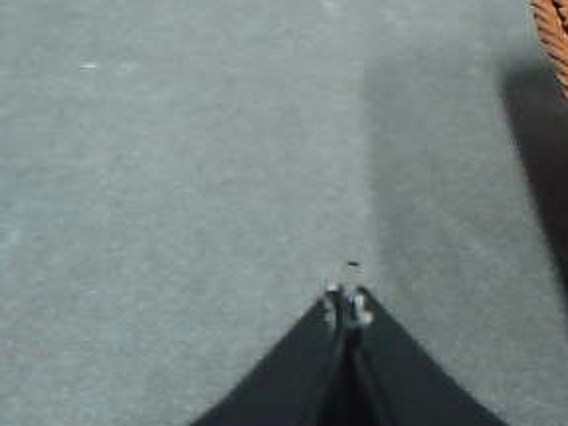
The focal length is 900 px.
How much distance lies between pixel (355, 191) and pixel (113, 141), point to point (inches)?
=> About 3.8 inches.
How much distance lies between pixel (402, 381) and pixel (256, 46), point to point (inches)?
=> About 12.9 inches.
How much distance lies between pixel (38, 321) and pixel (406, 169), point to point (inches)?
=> About 5.7 inches.
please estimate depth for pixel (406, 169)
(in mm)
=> About 345 millimeters.
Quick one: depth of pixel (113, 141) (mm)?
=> About 352 millimeters.
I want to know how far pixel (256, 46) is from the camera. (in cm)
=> About 41.3 centimeters.
